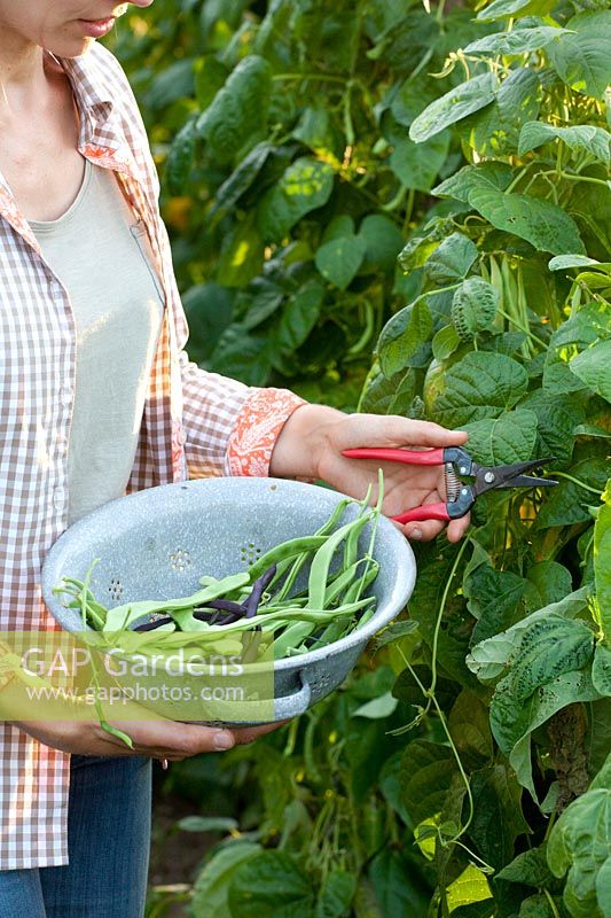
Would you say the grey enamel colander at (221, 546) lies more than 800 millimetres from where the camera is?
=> yes
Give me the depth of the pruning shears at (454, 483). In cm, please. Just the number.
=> 176.1
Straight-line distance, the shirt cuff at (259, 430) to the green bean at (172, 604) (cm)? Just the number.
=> 28.1
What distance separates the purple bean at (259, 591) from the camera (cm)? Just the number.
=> 172.7
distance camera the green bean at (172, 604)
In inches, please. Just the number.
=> 66.7
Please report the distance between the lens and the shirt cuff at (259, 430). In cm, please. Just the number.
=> 192.9
